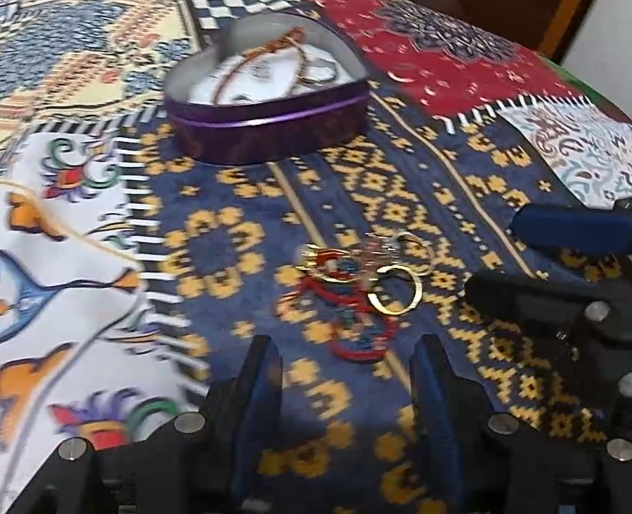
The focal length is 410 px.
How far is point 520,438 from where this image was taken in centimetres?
6.9

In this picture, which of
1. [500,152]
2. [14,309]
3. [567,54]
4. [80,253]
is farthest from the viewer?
[567,54]

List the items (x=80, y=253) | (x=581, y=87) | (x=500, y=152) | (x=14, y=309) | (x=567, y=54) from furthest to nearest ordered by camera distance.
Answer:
(x=567, y=54) → (x=581, y=87) → (x=500, y=152) → (x=80, y=253) → (x=14, y=309)

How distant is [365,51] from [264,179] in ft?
0.416

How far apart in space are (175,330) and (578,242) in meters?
0.157

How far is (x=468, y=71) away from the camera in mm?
228

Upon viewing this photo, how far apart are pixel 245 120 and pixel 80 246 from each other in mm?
90

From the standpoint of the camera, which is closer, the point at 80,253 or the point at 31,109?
the point at 80,253

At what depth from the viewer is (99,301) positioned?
5.34 inches

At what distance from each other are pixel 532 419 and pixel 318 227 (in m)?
0.109

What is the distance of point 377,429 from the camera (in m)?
0.117

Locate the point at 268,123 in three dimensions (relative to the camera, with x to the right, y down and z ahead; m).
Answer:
(-0.021, -0.058, 0.168)

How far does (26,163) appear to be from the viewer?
6.42 inches

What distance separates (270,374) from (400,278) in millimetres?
66

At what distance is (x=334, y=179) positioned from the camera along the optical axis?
0.178 m

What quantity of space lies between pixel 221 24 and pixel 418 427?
0.284 metres

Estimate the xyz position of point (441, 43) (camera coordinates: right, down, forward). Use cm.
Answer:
(8.6, -14.9, 24.6)

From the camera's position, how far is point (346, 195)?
6.83 inches

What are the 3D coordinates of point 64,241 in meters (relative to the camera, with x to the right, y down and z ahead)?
(-0.110, -0.006, 0.152)

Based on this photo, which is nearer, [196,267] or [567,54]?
[196,267]

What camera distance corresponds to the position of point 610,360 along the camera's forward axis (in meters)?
0.079

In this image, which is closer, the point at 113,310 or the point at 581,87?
the point at 113,310

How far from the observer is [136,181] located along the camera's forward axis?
0.179 meters
